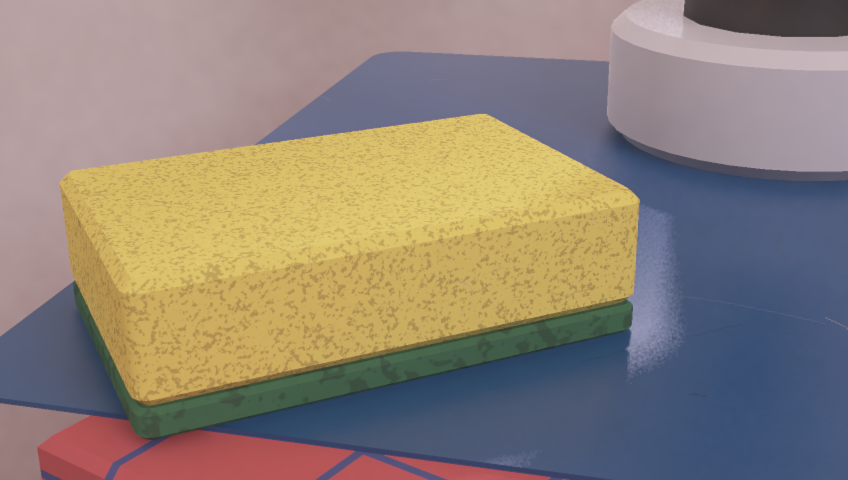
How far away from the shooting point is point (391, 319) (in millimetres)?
209

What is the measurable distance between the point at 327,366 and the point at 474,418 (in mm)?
27

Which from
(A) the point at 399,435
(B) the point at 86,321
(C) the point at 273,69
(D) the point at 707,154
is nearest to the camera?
(A) the point at 399,435

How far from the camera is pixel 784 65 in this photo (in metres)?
0.304

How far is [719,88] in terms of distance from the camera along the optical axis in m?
0.313

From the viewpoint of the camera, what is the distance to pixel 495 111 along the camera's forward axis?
38.4cm

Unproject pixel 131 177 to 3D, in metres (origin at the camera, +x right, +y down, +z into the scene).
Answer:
(-0.058, -0.012, 0.235)

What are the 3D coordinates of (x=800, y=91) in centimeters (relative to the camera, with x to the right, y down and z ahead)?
(9.6, -3.8, 30.5)

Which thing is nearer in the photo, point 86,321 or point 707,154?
point 86,321

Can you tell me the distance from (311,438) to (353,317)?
0.072ft

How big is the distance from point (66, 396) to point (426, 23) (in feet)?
1.596

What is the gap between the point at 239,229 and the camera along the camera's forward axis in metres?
0.208

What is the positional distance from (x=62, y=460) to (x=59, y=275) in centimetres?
30.9

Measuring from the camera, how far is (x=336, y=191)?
0.741 feet

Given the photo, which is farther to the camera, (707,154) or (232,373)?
(707,154)

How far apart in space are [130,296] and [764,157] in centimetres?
18.8

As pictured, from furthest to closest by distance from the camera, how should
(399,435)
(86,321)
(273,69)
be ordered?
(273,69) > (86,321) > (399,435)

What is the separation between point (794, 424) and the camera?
0.660 feet

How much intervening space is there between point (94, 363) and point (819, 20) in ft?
0.687

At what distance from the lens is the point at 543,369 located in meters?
0.220

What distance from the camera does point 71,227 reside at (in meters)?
0.232

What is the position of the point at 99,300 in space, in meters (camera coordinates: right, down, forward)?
(-0.058, 0.011, 0.212)

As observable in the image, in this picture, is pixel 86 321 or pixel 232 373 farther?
pixel 86 321
